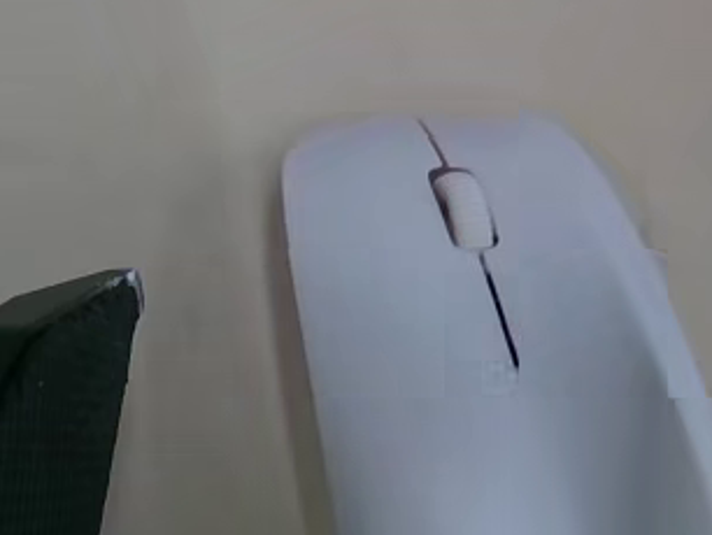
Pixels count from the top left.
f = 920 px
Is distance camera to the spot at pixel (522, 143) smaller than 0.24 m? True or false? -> True
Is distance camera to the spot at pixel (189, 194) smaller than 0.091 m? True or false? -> False
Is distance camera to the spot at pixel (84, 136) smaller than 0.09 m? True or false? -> False
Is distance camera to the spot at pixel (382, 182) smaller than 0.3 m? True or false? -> True
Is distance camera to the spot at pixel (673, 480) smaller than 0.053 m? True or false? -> False
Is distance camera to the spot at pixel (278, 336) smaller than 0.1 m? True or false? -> False
